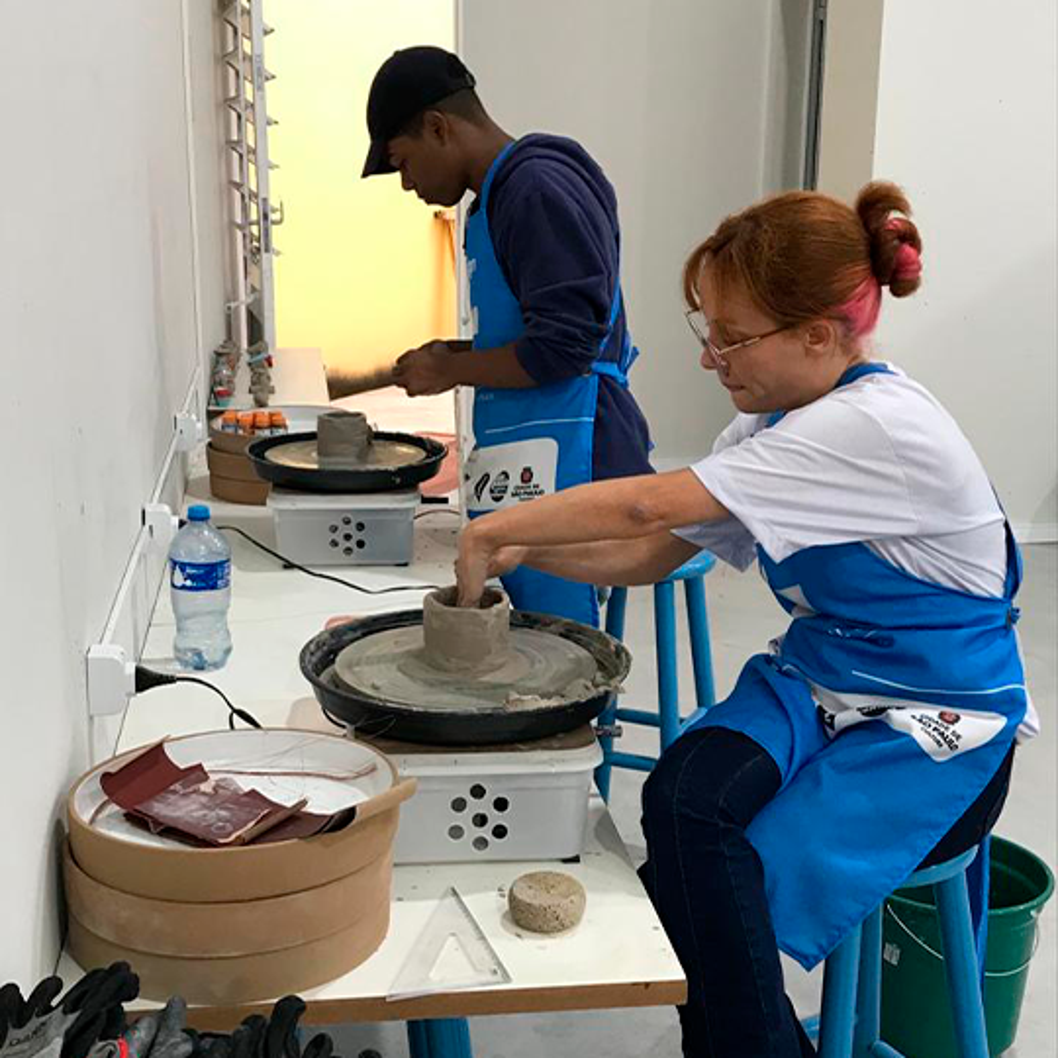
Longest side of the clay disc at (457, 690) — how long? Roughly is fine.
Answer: Around 1ft
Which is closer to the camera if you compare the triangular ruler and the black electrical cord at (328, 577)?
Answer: The triangular ruler
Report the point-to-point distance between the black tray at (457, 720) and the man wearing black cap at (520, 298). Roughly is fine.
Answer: Around 4ft
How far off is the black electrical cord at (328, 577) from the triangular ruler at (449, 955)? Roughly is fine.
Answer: Around 3ft
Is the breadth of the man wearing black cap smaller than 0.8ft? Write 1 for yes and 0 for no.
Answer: 0
